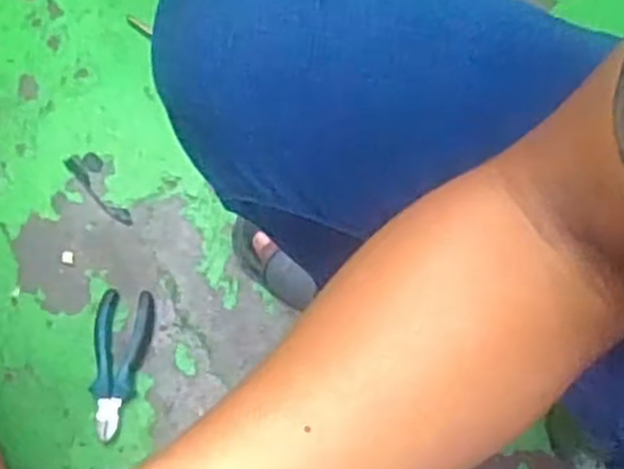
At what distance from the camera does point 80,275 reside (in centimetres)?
85.3

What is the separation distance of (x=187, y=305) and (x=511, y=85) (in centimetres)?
49.7

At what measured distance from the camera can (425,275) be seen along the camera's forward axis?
32.1cm

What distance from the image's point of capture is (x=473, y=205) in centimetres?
33.5

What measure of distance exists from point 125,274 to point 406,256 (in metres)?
0.578

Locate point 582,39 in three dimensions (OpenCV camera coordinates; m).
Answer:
(0.159, -0.113, 0.481)

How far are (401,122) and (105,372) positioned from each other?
49.9 cm

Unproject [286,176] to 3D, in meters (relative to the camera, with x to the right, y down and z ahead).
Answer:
(-0.013, -0.030, 0.428)

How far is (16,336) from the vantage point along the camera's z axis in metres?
0.837

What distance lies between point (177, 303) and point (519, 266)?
0.578 metres

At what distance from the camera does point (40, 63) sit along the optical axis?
0.937 metres

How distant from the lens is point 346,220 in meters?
0.438

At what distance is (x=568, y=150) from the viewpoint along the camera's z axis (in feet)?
1.044

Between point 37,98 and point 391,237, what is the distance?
27.32 inches

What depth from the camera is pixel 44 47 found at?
3.098ft

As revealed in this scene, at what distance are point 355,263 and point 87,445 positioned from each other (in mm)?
560

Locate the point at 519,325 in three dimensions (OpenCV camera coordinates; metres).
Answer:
(0.082, 0.037, 0.313)

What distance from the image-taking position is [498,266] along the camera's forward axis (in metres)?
0.315
